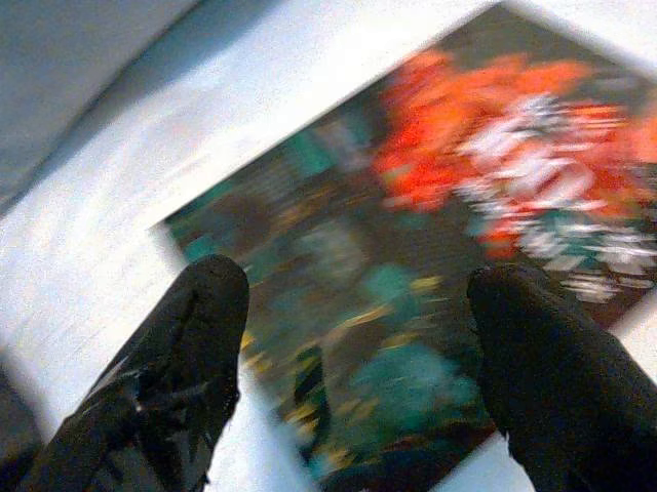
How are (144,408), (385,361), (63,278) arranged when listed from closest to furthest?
(144,408) < (385,361) < (63,278)

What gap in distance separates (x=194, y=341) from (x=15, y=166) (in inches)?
8.58

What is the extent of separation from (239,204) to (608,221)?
0.157 metres

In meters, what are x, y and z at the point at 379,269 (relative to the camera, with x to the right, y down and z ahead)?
(0.020, 0.012, 0.172)

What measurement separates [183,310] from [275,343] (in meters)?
0.100

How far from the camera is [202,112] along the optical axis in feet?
0.763

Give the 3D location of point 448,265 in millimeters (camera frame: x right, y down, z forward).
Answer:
(47, 11, 168)

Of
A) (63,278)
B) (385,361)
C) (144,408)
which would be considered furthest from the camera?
(63,278)

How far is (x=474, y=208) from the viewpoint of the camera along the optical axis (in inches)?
6.90

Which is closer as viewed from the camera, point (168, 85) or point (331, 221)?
point (331, 221)

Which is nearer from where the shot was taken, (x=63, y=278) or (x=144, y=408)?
(x=144, y=408)

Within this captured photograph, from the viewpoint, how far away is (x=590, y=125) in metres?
0.180

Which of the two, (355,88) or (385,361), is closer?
(385,361)

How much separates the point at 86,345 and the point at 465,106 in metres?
0.215

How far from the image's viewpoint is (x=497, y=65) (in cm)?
20.2

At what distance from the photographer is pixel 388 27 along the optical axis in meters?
0.233

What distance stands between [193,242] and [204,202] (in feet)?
0.070

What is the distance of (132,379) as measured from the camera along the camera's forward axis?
61 millimetres

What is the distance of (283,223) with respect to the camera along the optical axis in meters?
0.189

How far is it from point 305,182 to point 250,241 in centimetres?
3.7

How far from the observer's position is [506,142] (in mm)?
185

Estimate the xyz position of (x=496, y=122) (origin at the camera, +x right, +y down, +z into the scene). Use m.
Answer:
(0.076, -0.054, 0.190)

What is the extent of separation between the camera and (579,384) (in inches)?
2.51
